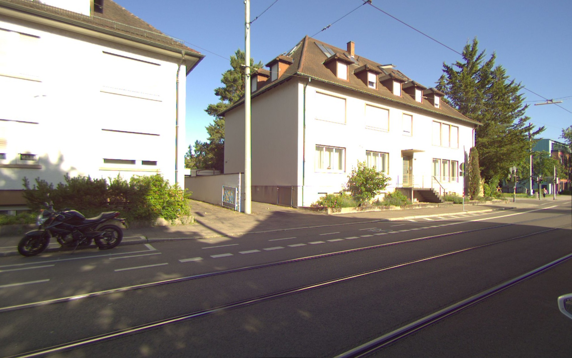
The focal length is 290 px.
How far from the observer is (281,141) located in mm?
18230

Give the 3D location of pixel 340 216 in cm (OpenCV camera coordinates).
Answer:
(257, 169, 1449)

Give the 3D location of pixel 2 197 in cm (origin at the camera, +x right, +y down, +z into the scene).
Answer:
(-966, 52, 993)

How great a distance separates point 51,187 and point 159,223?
13.0 feet

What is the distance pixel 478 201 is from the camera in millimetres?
26182

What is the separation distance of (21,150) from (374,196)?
62.2 feet

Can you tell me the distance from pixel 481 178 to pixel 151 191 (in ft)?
113

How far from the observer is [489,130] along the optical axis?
34450 millimetres

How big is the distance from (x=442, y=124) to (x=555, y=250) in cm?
2210

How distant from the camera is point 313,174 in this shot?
58.2ft

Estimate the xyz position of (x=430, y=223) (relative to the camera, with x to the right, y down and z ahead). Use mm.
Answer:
(5813, 1667, 11960)

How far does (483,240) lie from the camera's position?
8.19 m

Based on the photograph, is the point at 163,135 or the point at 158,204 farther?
the point at 163,135

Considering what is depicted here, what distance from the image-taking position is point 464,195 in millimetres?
24730

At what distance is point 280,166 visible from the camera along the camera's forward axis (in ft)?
60.1

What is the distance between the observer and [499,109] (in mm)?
30118

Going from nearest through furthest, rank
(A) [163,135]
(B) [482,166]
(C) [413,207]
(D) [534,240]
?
(D) [534,240]
(A) [163,135]
(C) [413,207]
(B) [482,166]

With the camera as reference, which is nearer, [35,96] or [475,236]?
[475,236]

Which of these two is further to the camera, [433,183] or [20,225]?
[433,183]

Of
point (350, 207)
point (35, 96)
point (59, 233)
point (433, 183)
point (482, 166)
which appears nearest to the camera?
point (59, 233)

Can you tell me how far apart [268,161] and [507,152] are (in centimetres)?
2663

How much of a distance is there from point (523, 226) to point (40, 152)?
17656mm

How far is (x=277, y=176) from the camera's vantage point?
18.6 meters
